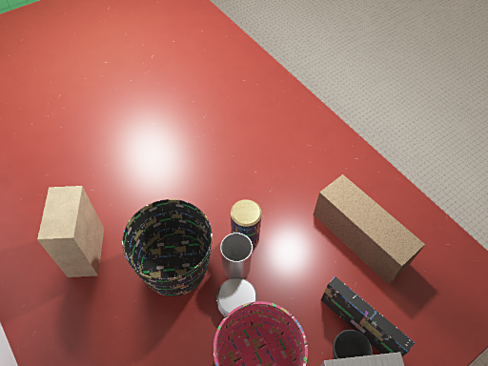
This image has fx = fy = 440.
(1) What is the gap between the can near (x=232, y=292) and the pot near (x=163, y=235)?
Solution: 43 mm.
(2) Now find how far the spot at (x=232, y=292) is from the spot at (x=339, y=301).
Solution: 221 mm.
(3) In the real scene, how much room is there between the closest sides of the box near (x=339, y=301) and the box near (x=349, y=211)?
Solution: 109 mm.
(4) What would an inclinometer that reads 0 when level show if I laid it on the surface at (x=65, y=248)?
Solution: 90 degrees.
